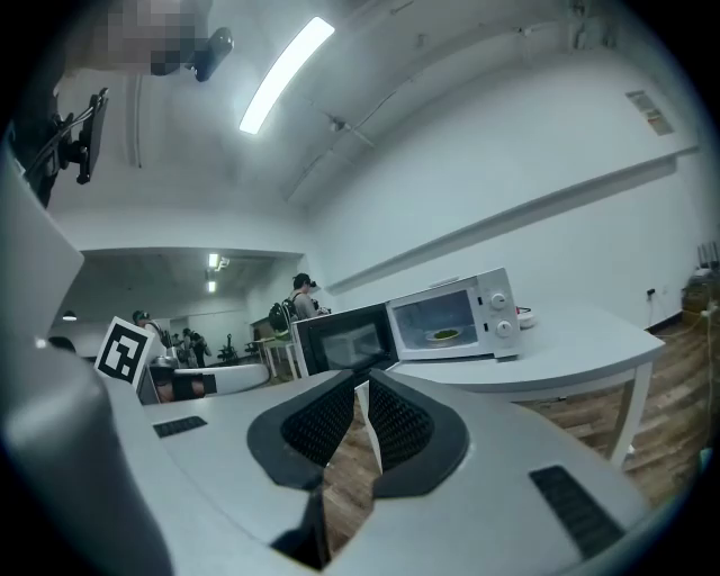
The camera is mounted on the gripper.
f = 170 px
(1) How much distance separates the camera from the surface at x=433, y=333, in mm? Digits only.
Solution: 715
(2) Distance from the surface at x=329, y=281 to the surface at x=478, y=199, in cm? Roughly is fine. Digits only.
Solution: 216
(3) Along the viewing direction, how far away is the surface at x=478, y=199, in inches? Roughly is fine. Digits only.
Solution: 49
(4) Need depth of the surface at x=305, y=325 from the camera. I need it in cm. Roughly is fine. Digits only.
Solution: 44
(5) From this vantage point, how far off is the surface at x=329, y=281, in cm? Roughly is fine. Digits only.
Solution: 259
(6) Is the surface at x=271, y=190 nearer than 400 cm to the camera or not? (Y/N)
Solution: Y
